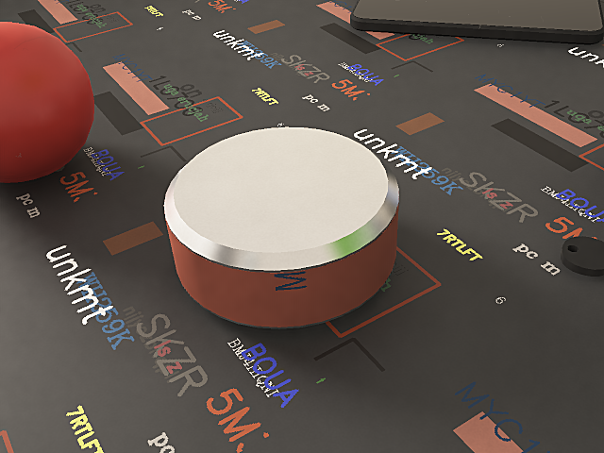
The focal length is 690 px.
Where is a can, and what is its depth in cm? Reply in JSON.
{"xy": [283, 226], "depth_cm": 23.0}
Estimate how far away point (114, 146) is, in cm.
34.1
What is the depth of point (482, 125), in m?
0.34
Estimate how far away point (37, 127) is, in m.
0.28
